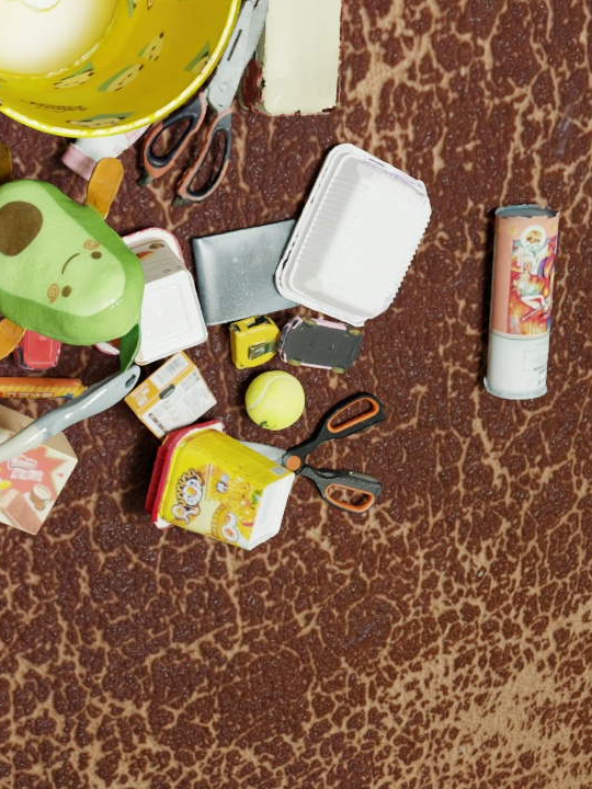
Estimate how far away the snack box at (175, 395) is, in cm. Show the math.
Edge pixels: (141, 421), (199, 370)
Physical span parallel to the image plane: about 8.0 cm
Span in the image = sqrt((199 - 141)^2 + (421 - 370)^2) = 77 px
Focal length: about 1010 px
Distance = focal length * physical span / span in the image = 1010 * 8.0 / 77 = 104.9 cm
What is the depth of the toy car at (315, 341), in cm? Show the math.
Edge pixels: (279, 337), (360, 350)
Physical span parallel to the image plane: about 9.0 cm
Span in the image = sqrt((360 - 279)^2 + (350 - 337)^2) = 82 px
Distance = focal length * physical span / span in the image = 1010 * 9.0 / 82 = 110.9 cm
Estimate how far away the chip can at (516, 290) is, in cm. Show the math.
Edge pixels: (527, 204), (514, 399)
Physical span parallel to the image plane: about 22.5 cm
Span in the image = sqrt((527 - 514)^2 + (399 - 204)^2) = 195 px
Distance = focal length * physical span / span in the image = 1010 * 22.5 / 195 = 116.5 cm
